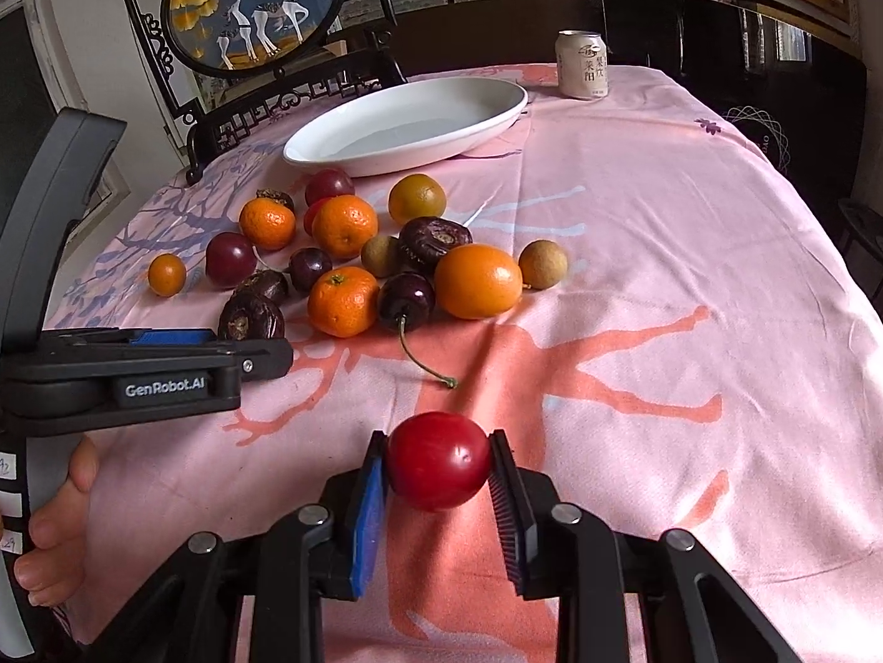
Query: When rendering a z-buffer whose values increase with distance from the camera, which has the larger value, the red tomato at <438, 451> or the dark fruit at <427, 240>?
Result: The dark fruit.
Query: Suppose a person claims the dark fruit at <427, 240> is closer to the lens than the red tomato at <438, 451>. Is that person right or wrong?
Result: Wrong.
